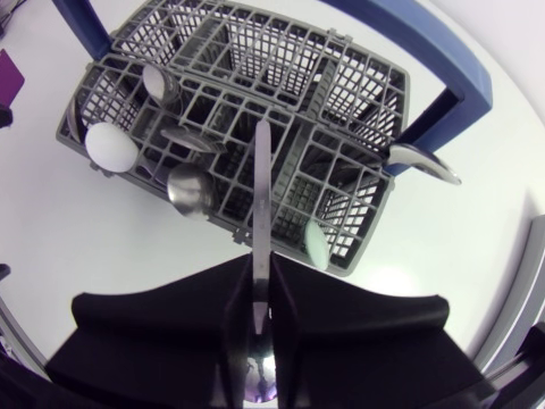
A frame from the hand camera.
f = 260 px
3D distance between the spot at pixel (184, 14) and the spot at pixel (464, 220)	37.6 cm
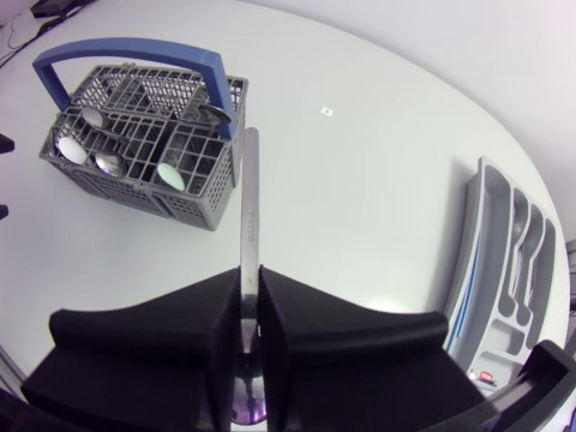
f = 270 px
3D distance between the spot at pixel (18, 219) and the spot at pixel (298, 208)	45.7 cm
